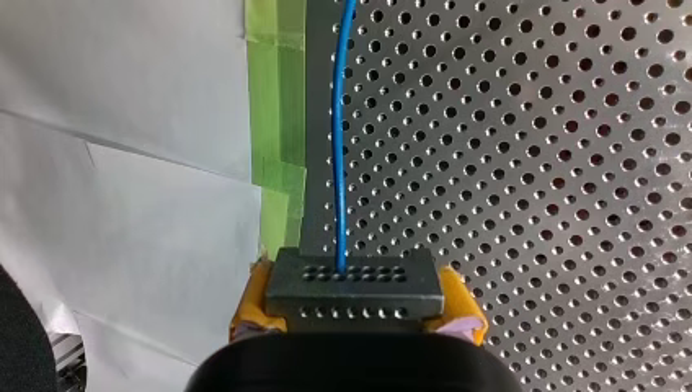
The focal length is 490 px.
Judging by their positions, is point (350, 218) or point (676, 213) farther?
point (350, 218)

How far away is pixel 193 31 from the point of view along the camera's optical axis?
0.405m

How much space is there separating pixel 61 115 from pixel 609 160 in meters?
0.501

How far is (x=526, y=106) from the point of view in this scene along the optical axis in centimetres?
33.9

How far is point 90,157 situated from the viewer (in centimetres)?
49.5

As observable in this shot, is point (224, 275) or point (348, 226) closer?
point (348, 226)

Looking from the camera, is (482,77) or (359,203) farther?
(359,203)

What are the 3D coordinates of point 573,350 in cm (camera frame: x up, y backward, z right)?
(-11.0, -38.6, 17.6)

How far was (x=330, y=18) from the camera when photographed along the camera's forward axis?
0.360 meters

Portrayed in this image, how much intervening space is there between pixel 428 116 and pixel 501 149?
5.8 cm

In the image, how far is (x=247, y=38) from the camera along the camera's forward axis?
0.389 m

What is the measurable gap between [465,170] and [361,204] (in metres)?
0.089

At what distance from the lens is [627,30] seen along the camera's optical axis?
11.86 inches

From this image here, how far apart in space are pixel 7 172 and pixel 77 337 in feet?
0.780

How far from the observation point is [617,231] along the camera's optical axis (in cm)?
34.4

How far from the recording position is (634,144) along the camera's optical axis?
322 millimetres

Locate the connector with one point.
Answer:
(354, 286)

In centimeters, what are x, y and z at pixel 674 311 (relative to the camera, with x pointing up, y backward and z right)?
(-7.2, -34.9, 23.2)
